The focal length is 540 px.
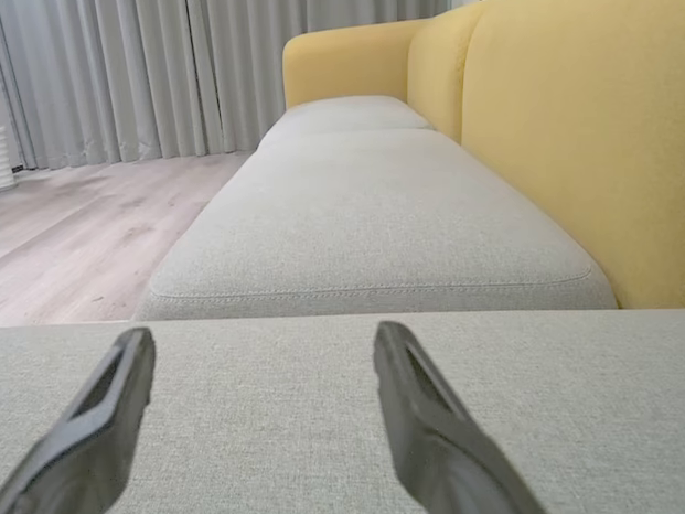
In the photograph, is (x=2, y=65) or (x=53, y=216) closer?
(x=53, y=216)

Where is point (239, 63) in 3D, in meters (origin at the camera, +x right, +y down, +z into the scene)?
(-0.673, -1.257, 3.586)

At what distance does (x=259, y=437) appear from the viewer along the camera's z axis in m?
0.29

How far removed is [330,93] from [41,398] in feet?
8.71

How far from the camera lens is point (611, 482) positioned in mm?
261

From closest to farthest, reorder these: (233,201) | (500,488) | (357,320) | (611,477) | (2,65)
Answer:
(500,488)
(611,477)
(357,320)
(233,201)
(2,65)

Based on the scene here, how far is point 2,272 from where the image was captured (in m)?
1.71

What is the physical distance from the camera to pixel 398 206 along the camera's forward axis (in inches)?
30.73

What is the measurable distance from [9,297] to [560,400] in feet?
5.33

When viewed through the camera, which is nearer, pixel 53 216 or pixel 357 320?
pixel 357 320

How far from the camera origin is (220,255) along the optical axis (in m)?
0.67

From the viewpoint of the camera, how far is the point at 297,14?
3506 millimetres

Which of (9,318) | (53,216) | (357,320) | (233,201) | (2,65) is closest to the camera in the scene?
(357,320)

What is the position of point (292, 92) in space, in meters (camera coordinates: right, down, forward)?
(-0.262, -0.844, 2.866)

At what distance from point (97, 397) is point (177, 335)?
368 mm

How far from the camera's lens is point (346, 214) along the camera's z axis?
29.91 inches

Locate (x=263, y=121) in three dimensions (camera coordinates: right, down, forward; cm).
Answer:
(-54.0, -90.5, 370.6)

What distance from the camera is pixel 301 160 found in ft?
3.81

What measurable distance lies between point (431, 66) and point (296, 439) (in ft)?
6.21

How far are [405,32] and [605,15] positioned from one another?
209.1 cm

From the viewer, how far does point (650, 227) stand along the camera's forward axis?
0.62m

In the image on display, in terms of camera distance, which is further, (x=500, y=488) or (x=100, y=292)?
(x=100, y=292)

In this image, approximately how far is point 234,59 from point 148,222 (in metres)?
1.78
